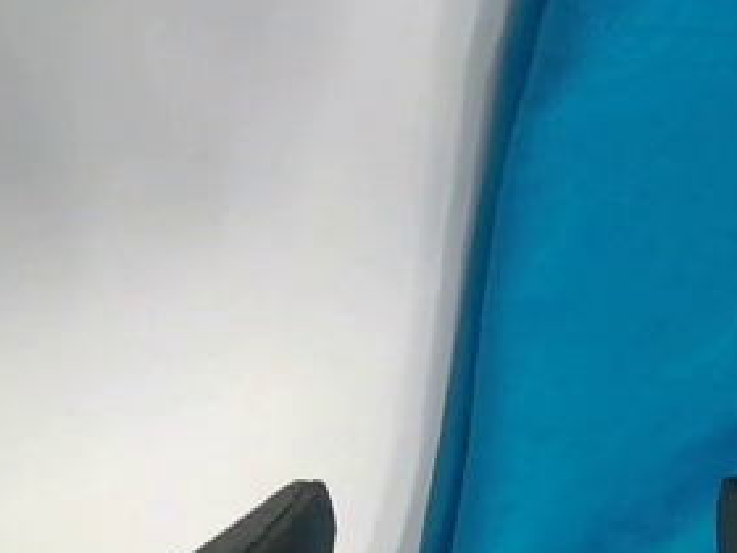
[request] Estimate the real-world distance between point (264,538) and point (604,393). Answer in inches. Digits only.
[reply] 5.4
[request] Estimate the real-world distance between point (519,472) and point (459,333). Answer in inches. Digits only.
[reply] 1.5
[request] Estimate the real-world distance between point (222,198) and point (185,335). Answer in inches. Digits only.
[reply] 1.1
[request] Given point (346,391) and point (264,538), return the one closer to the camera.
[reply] point (264,538)
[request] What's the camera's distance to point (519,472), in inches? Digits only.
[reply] 9.3
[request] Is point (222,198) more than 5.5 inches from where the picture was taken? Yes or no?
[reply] yes
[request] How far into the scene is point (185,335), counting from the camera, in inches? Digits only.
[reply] 8.1
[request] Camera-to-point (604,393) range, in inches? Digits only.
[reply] 9.4
